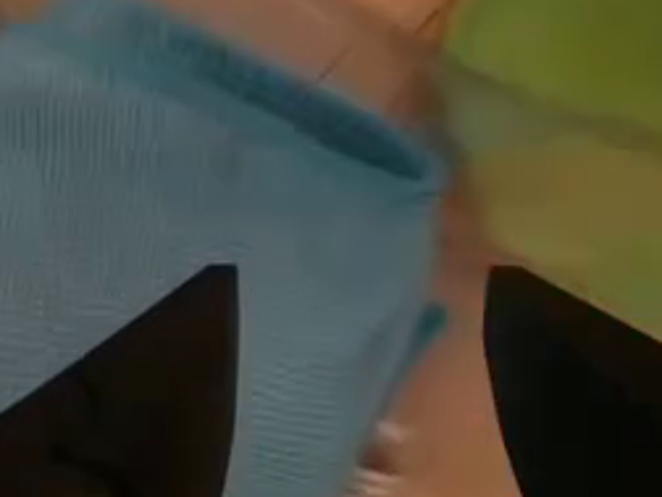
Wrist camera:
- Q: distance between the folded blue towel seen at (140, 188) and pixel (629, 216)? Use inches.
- Somewhere around 4.7in.
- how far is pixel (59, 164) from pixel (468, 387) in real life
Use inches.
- ~4.4in
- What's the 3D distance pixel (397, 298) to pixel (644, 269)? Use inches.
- Roughly 2.9in.
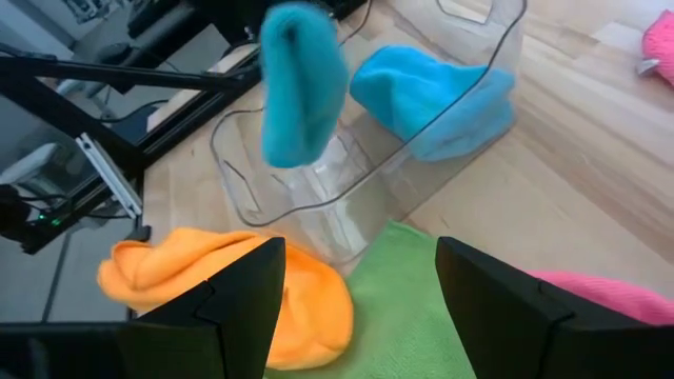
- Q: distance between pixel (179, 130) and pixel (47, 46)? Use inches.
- Somewhere around 191.5in.
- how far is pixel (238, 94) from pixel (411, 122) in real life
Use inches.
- ~14.7in
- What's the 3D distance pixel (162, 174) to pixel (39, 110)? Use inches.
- Roughly 7.2in.
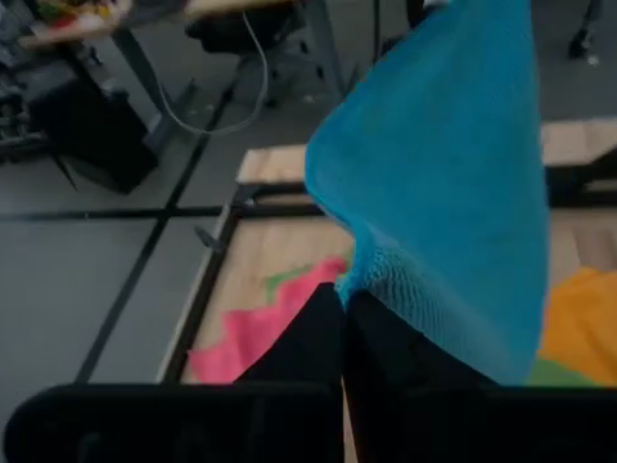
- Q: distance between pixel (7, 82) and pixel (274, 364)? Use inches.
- Somewhere around 127.9in.
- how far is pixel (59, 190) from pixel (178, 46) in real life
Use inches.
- ~62.2in
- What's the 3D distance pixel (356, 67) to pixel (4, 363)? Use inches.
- Roughly 95.6in.
